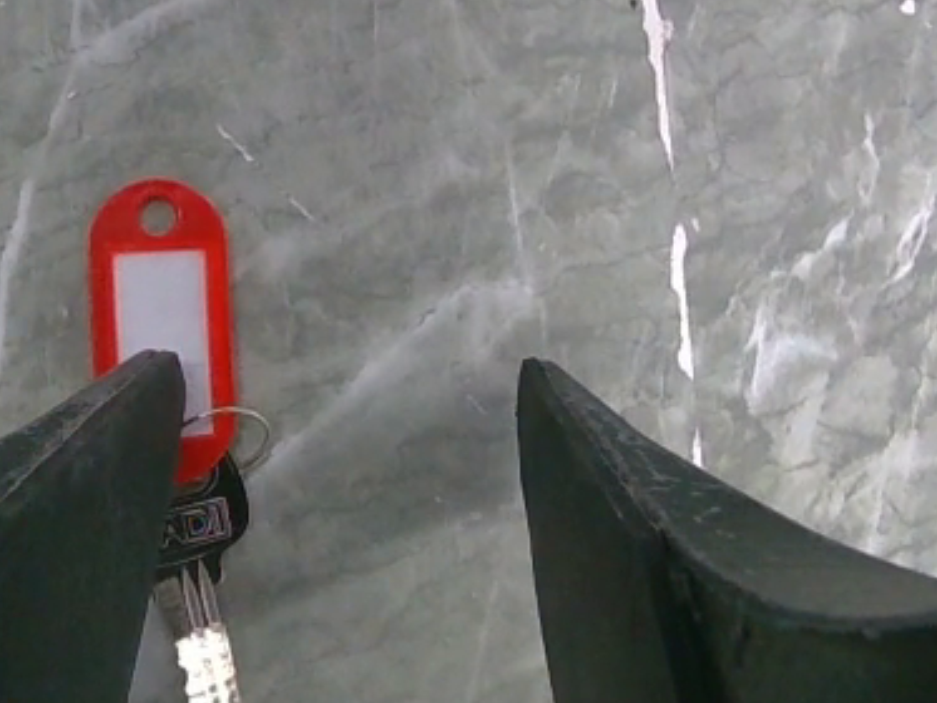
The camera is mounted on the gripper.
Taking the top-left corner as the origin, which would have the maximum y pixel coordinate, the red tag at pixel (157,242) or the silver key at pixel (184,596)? The silver key.
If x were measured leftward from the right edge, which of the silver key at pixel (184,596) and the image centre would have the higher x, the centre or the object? The object.
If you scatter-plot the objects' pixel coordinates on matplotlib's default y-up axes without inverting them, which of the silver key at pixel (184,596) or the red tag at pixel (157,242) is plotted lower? The red tag.
